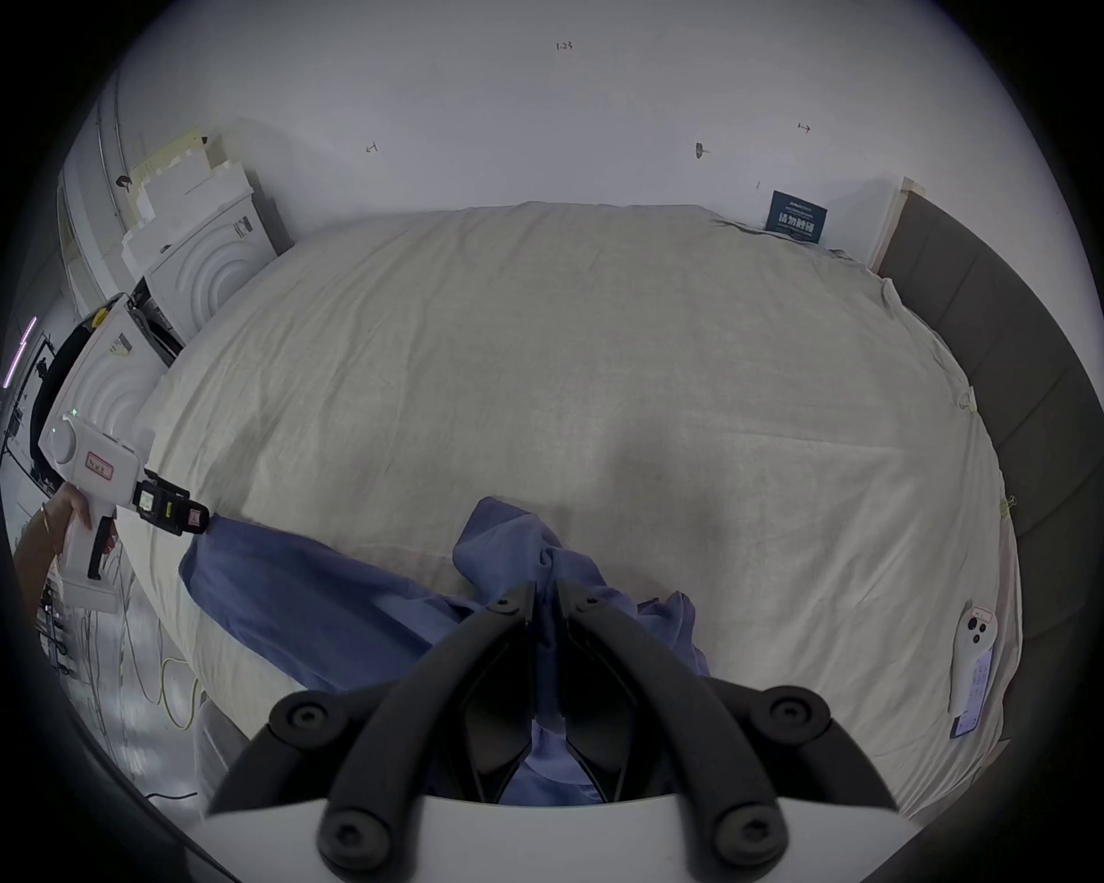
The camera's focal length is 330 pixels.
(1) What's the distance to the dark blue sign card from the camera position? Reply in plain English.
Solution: I'd estimate 58.6 cm.
